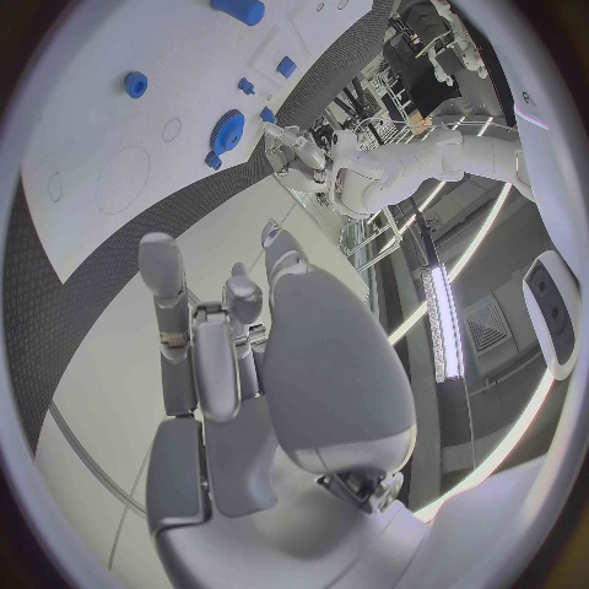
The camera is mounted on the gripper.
- nearer to lens (the spot at (x=264, y=171) / the spot at (x=180, y=171)): spot at (x=180, y=171)
- the spot at (x=233, y=207) vs the spot at (x=416, y=352) closest: spot at (x=233, y=207)
- closer to camera (the spot at (x=415, y=366) vs the spot at (x=180, y=189)): spot at (x=180, y=189)
- 3D dist the spot at (x=195, y=259) to the spot at (x=415, y=366) (centimetres): 324
- the spot at (x=195, y=259) distance to camera (centimetres): 95
- the spot at (x=233, y=207) to the spot at (x=180, y=189) dist (centimetres): 98
- direct distance the spot at (x=416, y=352)–the spot at (x=180, y=171) (centimetres): 333
